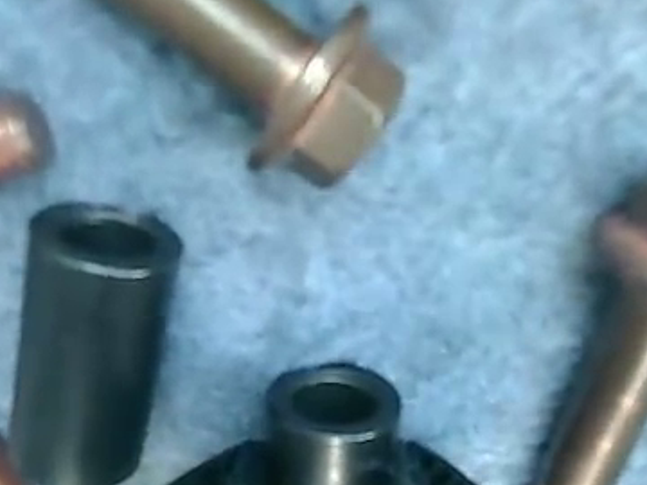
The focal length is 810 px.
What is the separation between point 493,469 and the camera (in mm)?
113

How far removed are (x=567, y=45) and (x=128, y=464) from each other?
7.4 centimetres

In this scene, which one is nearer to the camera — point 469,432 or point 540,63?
point 540,63

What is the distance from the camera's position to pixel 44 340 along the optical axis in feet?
0.311

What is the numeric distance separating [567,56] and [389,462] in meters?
0.053

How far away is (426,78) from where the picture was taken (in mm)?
90

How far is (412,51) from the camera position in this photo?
89 millimetres

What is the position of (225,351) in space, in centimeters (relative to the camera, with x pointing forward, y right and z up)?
(10.8, -1.3, -1.5)

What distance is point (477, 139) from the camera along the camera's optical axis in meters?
0.093

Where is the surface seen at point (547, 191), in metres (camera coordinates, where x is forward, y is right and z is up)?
(0.095, 0.026, 0.006)

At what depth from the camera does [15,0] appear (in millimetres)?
91

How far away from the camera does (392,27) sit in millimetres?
88

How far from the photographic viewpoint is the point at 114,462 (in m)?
0.103

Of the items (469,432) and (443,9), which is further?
(469,432)

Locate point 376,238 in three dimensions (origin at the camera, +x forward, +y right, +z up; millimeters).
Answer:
(99, 6, 1)

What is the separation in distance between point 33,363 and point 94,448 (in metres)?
0.013

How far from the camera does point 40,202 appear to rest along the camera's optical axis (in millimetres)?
101
